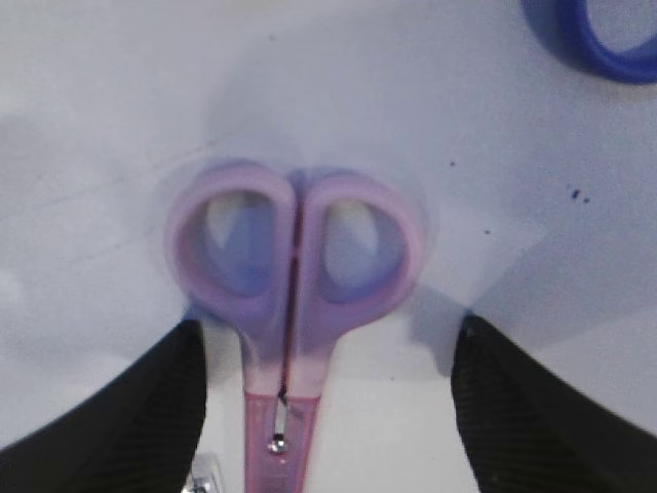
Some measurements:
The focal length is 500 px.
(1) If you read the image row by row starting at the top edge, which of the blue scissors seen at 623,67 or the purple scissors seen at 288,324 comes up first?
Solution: The blue scissors
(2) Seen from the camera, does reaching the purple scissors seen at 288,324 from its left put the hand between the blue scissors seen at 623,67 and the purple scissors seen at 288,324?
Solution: No
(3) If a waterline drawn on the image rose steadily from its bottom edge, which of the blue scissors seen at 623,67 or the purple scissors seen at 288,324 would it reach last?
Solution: The blue scissors
